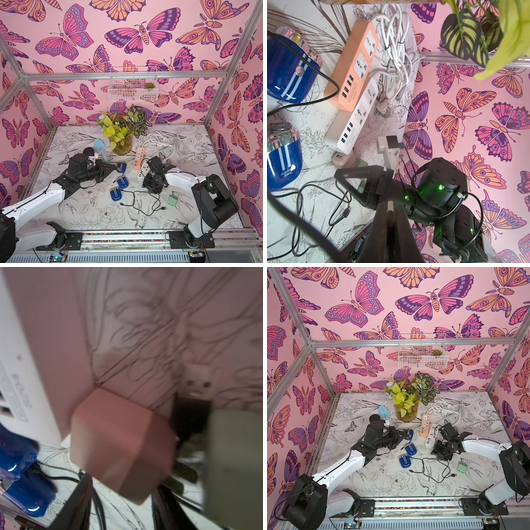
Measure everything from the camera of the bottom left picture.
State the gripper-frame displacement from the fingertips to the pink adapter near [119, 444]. Left by 0.1 cm, then up by 4.2 cm, then back by 1.4 cm.
